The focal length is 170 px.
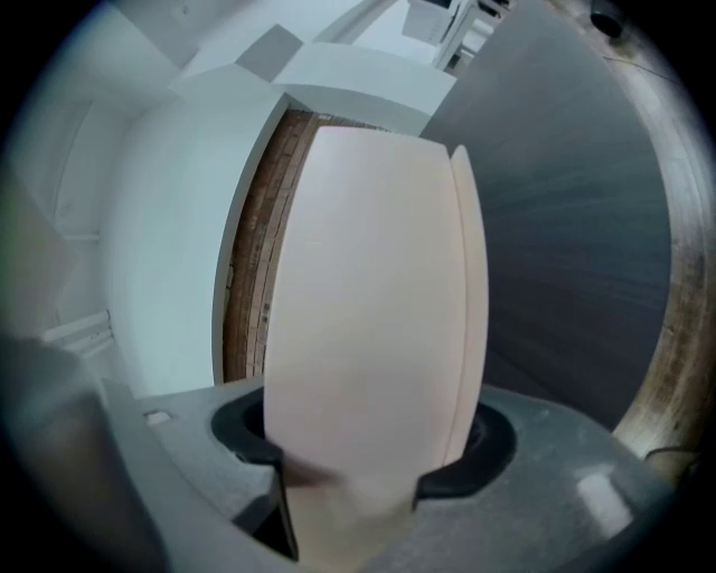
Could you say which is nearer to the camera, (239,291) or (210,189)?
(210,189)

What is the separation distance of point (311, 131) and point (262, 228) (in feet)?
1.891

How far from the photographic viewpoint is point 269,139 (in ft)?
2.068

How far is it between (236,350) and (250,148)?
107.3 centimetres

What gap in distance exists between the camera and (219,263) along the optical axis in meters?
0.653

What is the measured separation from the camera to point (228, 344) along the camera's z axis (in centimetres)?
83.4

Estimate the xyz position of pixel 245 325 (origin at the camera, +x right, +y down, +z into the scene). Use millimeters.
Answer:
(-621, 212, 824)

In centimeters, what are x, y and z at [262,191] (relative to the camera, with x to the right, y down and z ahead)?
(-48.2, -47.8, 72.2)

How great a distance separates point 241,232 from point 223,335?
1.972 ft

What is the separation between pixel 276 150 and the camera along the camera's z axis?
0.689 m

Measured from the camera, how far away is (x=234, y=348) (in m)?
0.840

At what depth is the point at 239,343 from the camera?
32.97 inches

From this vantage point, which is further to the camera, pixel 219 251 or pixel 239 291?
pixel 239 291

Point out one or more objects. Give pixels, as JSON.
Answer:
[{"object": "box", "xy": [368, 313]}]

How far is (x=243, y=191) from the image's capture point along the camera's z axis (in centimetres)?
64.2

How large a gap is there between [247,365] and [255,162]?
1107mm

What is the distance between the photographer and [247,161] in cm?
58.1

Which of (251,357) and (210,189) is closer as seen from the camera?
(210,189)
